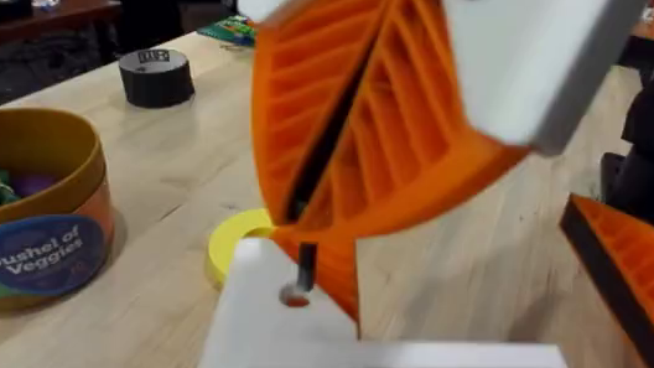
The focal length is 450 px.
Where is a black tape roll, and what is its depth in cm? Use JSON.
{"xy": [155, 68], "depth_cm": 57.1}
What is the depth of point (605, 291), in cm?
16.7
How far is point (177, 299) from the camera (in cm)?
34.1
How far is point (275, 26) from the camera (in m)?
0.141
